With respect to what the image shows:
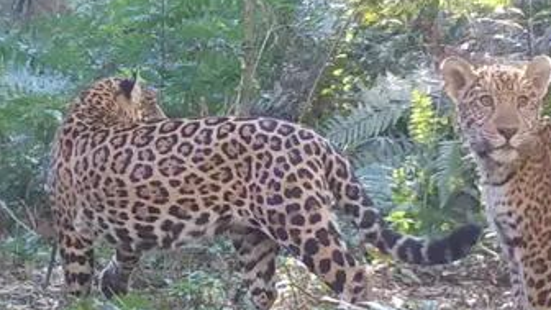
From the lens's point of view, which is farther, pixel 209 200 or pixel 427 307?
pixel 209 200

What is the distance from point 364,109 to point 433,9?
3.12 feet

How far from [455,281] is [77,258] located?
2.54 metres

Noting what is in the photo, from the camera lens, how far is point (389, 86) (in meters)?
10.9

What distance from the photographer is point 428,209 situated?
9.56 m

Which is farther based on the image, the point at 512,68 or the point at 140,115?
the point at 140,115

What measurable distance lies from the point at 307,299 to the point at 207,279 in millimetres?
1236

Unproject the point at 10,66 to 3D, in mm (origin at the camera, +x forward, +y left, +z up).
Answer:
(12210, 2389, 798)

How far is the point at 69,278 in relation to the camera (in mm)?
8421

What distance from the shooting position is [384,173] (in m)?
10.2

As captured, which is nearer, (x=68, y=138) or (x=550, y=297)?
(x=550, y=297)

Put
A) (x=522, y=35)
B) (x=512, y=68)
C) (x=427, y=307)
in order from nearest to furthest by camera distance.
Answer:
(x=427, y=307), (x=512, y=68), (x=522, y=35)

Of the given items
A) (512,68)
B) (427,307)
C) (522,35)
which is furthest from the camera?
(522,35)

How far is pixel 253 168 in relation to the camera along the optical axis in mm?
7804

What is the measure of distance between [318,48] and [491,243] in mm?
2932

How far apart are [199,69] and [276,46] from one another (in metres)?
1.20

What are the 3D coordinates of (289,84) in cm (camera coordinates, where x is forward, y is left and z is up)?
(1191, -12, 61)

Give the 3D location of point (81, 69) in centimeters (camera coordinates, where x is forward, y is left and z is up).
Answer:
(1154, 165, 72)

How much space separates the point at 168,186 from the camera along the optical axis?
8055 millimetres

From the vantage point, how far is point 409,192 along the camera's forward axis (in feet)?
32.0

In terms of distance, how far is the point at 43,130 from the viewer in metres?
11.2

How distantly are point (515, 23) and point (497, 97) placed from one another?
10.7ft

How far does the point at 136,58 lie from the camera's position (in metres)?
11.0
